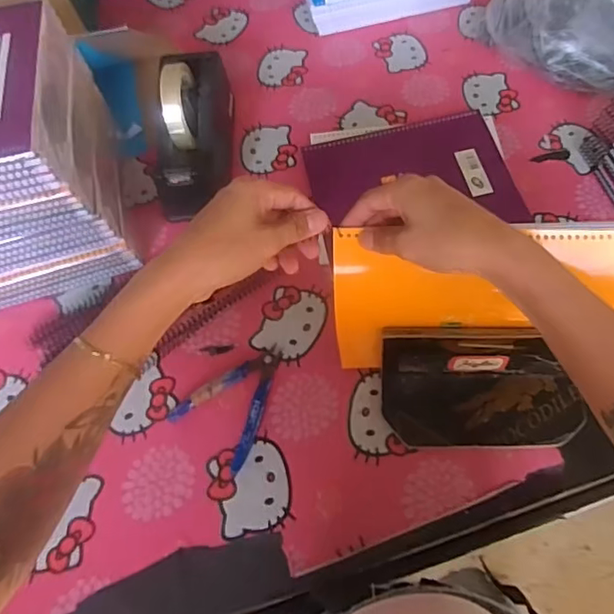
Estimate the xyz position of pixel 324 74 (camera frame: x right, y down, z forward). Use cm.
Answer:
(2.6, -35.0, 78.2)

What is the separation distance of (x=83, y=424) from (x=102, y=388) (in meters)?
0.02

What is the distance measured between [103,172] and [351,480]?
16.61 inches

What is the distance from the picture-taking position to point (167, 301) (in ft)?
1.25

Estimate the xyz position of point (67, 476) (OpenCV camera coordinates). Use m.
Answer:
(-0.142, 0.098, 0.377)

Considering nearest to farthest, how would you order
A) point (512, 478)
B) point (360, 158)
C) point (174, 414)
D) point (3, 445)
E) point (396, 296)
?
point (3, 445) < point (396, 296) < point (512, 478) < point (174, 414) < point (360, 158)

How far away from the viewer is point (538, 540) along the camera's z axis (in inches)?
53.22

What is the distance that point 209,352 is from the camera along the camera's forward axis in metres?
0.63

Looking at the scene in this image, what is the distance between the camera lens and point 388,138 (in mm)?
721

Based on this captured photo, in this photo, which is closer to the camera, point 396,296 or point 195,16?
point 396,296

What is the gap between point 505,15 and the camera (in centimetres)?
70.8

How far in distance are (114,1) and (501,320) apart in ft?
2.76

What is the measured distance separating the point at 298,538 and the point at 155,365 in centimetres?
23.0

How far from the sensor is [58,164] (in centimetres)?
51.3

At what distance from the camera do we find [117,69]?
30.62 inches

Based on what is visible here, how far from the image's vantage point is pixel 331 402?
1.948 feet

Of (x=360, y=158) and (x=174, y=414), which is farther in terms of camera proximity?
(x=360, y=158)

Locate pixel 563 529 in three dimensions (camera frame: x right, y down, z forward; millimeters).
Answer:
(607, 510, 1335)

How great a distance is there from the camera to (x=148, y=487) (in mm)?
589

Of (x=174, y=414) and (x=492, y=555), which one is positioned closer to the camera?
(x=174, y=414)

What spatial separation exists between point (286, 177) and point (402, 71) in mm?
251

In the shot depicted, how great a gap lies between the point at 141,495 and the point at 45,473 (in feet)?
0.78

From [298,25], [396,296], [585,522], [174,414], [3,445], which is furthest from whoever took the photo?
[585,522]
